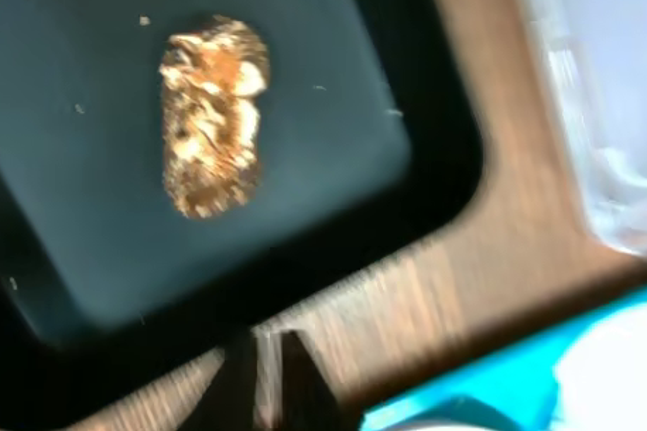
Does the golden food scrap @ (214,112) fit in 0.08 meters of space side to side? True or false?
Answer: True.
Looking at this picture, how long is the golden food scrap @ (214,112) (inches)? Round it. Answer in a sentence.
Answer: Taking its longest dimension, the golden food scrap @ (214,112) measures about 3 inches.
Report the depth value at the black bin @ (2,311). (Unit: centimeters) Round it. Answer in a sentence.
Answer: In camera coordinates, the black bin @ (2,311) has a depth of 17 centimeters.
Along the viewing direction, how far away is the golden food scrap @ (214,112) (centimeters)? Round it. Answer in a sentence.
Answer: From where the picture was taken, the golden food scrap @ (214,112) is about 17 centimeters away.
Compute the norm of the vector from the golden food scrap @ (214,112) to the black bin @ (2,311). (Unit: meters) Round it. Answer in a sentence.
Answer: Taking depth into account, the golden food scrap @ (214,112) and the black bin @ (2,311) are 0.11 meters apart.
